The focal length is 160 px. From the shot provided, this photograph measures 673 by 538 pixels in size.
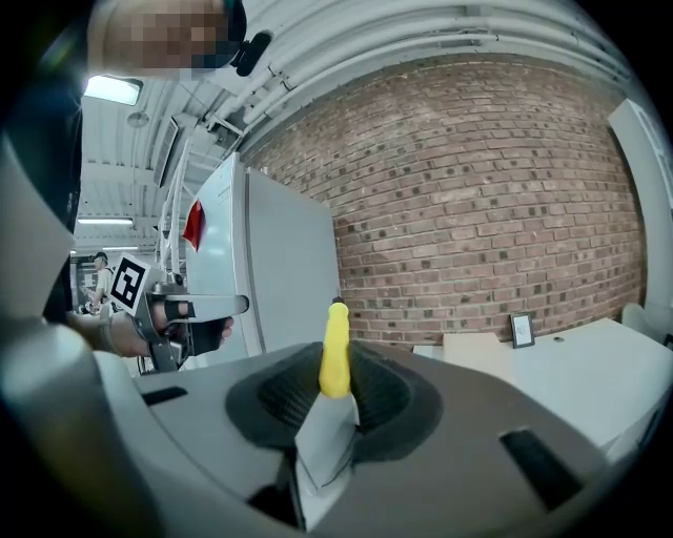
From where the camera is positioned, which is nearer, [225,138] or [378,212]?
[378,212]

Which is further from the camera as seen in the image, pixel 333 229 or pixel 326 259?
pixel 333 229

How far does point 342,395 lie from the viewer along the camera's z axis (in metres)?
0.093

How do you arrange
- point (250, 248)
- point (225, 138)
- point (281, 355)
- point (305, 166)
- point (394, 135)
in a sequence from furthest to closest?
1. point (225, 138)
2. point (305, 166)
3. point (394, 135)
4. point (250, 248)
5. point (281, 355)

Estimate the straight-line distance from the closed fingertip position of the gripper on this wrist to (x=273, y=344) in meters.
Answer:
0.389

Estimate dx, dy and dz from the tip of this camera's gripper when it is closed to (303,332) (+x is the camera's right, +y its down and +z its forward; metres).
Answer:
(-0.106, 0.180, 0.429)

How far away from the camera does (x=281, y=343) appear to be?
438mm

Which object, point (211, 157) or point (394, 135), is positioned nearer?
point (394, 135)

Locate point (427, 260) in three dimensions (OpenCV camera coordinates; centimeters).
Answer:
(42.5, -3.3, 67.4)

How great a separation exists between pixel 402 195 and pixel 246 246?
71.2 cm

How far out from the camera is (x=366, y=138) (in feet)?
2.502

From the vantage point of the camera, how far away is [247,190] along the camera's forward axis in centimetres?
38.2

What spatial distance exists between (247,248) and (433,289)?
0.755m

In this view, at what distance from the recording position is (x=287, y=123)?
1.060 meters

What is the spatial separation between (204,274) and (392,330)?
0.851 m

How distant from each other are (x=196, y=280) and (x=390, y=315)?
87.5 centimetres

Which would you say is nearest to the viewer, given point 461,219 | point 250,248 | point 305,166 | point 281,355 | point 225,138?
point 281,355

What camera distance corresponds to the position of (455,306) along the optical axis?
61.7 cm

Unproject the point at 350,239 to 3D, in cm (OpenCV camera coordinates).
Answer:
(8.4, -15.4, 85.5)

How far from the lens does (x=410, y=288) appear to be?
2.354ft

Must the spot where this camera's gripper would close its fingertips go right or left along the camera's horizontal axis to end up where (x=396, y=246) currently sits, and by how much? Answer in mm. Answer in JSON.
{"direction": "right", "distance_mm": 306}

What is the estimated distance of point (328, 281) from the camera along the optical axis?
28.66 inches

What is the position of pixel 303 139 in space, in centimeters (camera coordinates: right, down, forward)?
(-23.6, -94.9, 97.8)

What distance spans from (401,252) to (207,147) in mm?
2033

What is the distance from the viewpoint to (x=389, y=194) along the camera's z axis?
0.736 metres

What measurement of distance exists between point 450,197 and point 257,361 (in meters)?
0.861

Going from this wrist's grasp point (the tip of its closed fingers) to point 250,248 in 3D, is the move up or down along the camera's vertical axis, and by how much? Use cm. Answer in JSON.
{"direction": "up", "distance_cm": 10.2}
